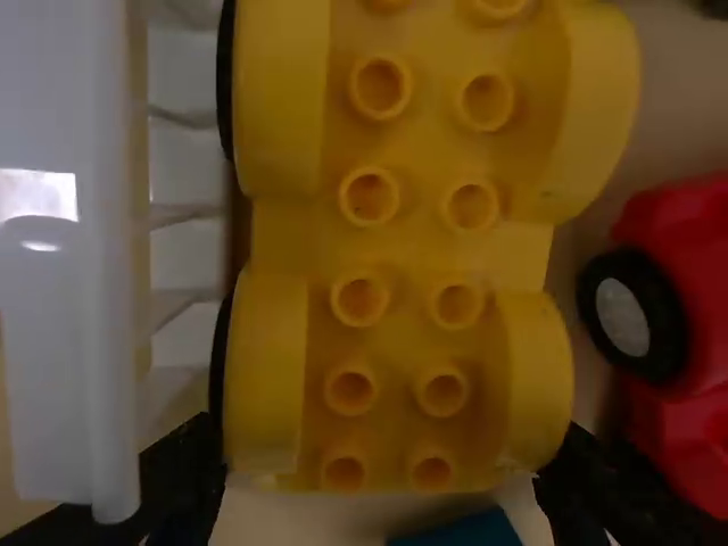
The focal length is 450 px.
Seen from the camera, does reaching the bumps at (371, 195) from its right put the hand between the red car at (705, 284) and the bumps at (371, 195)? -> yes
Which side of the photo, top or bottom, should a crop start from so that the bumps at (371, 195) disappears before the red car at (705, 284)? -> top
